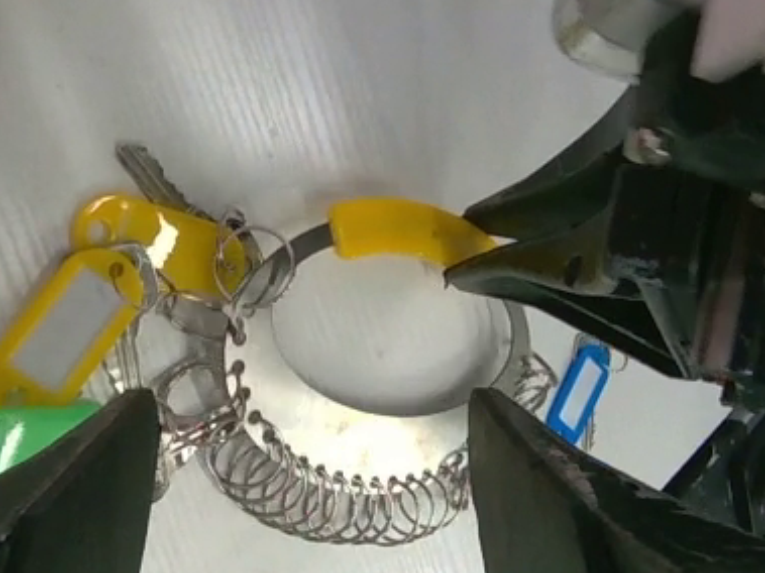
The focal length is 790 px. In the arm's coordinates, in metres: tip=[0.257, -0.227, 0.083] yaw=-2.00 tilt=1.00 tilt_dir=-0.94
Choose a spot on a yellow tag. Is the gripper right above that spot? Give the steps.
Yellow tag: at (59, 339)
Spot straight below the gripper: (139, 361)
Gap right in the image ≈ -0.023 m
Gap up in the image ≈ 0.008 m
Image right, in the arm's axes = (cos(yaw), sin(yaw)) = (cos(-2.00), sin(-2.00)) = (-0.416, -0.909)
Image up, in the arm's axes = (-sin(yaw), cos(yaw)) = (0.909, -0.416)
Move = gap right × image right + gap up × image up = -0.023 × (-0.416, -0.909) + 0.008 × (0.909, -0.416) = (0.017, 0.018) m
Goal = tip + move = (0.257, -0.227) + (0.017, 0.018) = (0.274, -0.209) m
Length of the move = √(0.017² + 0.018²) = 0.025 m
Lined up (within 0.02 m)? 0.025 ≥ 0.02, so no
